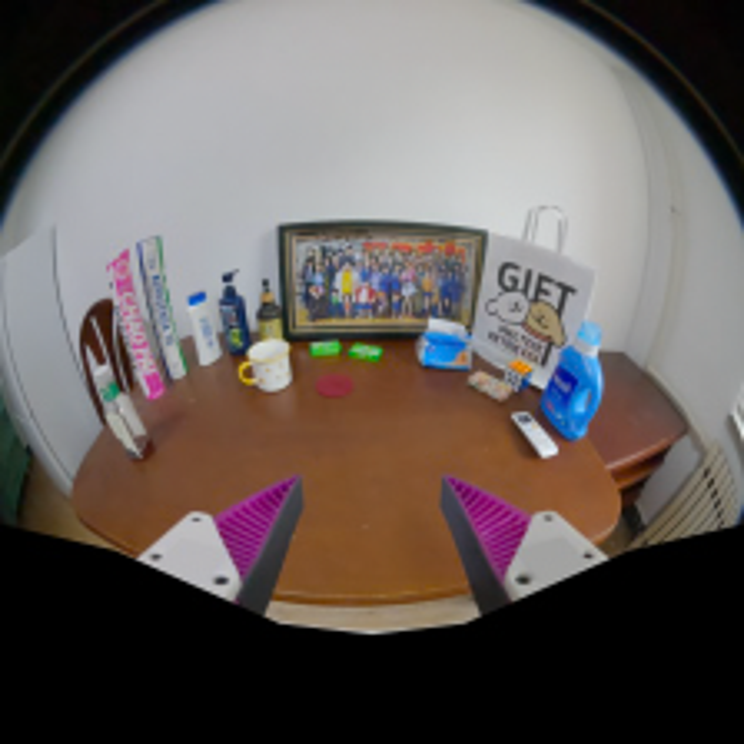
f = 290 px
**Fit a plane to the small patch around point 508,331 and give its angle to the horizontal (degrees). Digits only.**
86

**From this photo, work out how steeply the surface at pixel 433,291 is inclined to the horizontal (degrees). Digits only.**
79

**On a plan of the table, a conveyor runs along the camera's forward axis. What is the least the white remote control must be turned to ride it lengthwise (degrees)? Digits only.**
12

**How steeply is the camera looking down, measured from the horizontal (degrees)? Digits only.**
34

